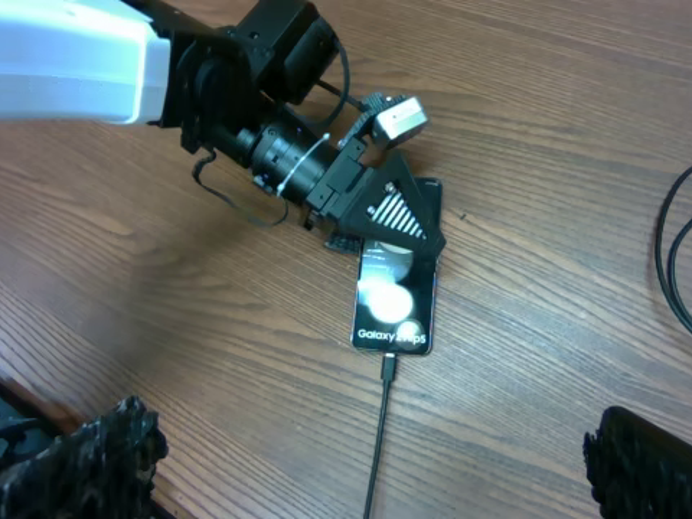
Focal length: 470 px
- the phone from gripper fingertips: 33.6 centimetres.
